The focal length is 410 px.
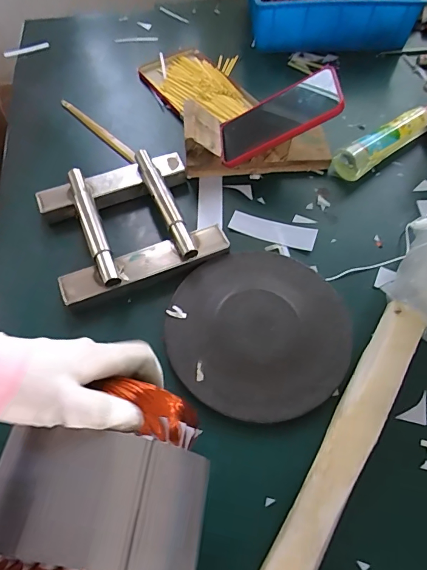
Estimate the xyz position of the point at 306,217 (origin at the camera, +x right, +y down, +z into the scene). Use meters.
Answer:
(0.122, -0.089, 0.540)

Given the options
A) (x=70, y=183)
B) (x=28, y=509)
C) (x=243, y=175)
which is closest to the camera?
(x=28, y=509)

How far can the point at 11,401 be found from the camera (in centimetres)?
24.3

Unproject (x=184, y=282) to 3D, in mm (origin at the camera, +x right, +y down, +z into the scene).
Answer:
(-34, -2, 473)

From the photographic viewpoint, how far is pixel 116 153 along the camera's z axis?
1.930ft

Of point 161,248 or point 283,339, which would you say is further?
point 161,248

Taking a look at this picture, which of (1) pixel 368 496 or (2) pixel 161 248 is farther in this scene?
(2) pixel 161 248

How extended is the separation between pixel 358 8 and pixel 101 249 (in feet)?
1.937

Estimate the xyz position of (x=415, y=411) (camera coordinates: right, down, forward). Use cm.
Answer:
(20.0, 12.5, 40.8)

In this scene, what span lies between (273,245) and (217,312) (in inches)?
4.72

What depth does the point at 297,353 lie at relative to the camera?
0.429 metres

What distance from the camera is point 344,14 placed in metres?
0.658

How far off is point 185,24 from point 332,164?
45.8 cm

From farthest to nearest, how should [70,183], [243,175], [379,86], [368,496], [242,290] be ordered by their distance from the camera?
[379,86] > [243,175] > [70,183] > [242,290] > [368,496]

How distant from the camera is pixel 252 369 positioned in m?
0.422

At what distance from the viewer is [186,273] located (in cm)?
47.3

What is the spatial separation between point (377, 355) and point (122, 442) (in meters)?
0.274

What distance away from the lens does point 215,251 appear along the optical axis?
0.480m

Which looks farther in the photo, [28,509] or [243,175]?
[243,175]

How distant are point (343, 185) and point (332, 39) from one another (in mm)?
312

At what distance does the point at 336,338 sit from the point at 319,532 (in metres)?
0.183

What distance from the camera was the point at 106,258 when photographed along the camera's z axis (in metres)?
0.453

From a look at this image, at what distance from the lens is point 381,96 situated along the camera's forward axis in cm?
70.2
